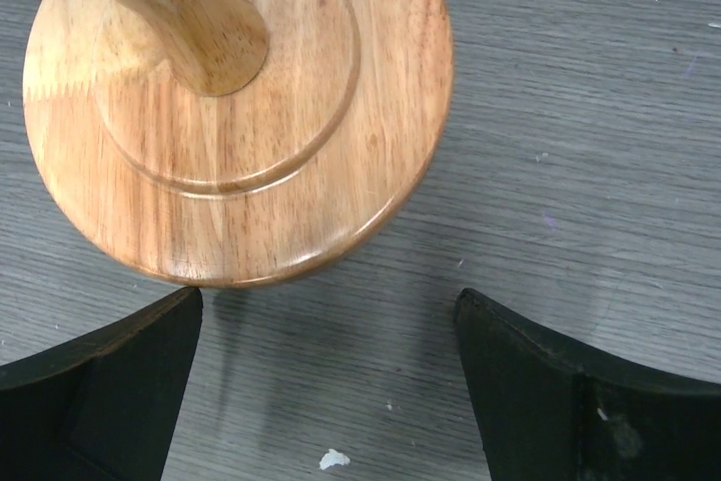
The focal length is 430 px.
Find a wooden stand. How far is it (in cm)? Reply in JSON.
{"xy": [236, 117], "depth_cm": 12.9}
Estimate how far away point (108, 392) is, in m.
0.09
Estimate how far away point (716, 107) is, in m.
0.15
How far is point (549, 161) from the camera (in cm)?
15.4
